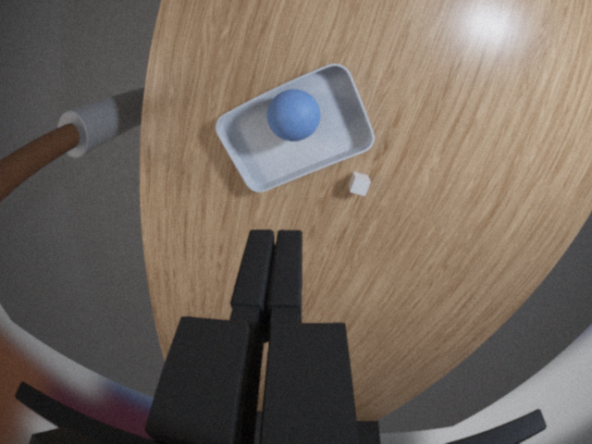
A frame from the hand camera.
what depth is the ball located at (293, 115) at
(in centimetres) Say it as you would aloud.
twenty-nine centimetres
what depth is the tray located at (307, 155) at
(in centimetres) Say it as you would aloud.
thirty-nine centimetres
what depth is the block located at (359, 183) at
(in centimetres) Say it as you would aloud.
thirty-eight centimetres
